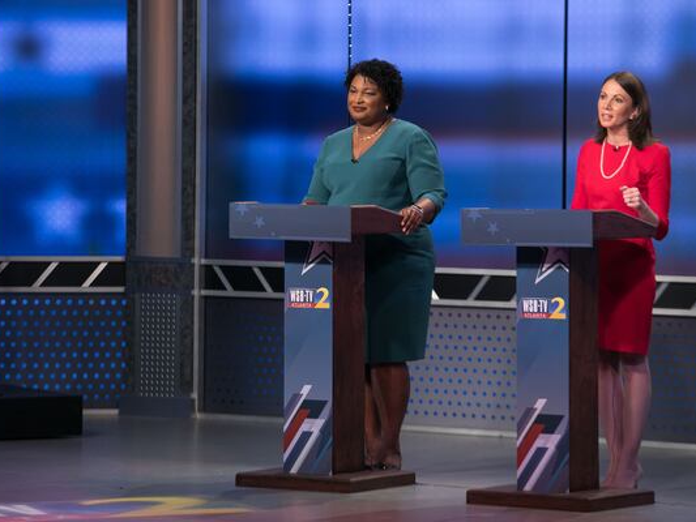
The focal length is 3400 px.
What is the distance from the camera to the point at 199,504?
1169cm

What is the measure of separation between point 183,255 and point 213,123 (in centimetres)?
70

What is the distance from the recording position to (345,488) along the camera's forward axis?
12.1m

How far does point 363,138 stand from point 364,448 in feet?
3.85

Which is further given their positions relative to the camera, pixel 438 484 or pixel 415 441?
pixel 415 441

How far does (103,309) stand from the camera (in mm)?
17909

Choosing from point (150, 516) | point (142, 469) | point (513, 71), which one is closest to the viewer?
point (150, 516)

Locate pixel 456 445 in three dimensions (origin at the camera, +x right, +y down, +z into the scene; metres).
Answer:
(0.50, 0.85, 15.66)

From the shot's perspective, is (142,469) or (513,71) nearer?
(142,469)

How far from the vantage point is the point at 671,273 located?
50.9ft

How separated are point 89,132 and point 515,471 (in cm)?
480

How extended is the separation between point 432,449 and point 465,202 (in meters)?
1.70

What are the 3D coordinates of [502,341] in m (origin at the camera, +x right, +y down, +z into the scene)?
(0.74, 0.39, 16.34)

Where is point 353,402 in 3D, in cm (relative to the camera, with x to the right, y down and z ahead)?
(2, 51, 1227)

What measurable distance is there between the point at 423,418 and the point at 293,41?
82.0 inches

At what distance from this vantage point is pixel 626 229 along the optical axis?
11.4m

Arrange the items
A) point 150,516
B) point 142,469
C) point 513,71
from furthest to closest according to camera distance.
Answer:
point 513,71, point 142,469, point 150,516

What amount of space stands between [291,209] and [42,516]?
1542 millimetres

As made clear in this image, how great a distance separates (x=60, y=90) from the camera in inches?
704

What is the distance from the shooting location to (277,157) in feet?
57.2

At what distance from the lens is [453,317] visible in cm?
1658

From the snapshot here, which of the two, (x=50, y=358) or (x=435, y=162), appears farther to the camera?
(x=50, y=358)

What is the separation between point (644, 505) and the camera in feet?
38.9
